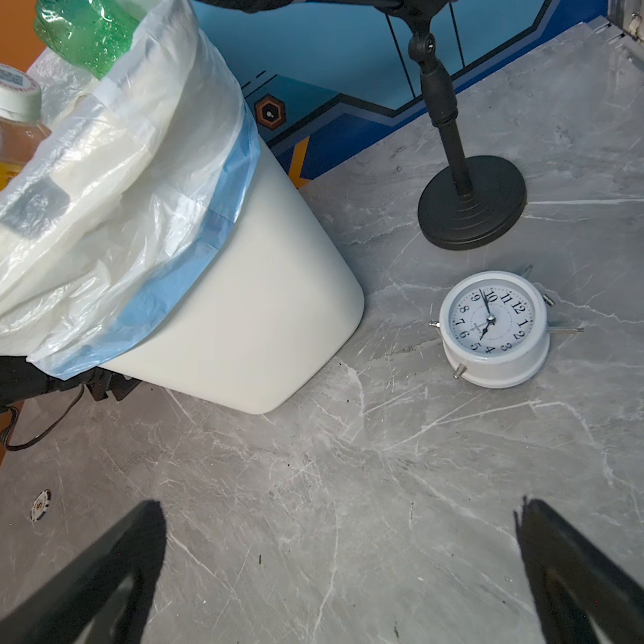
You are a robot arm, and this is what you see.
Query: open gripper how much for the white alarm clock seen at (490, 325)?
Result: I'd put it at 8 centimetres.
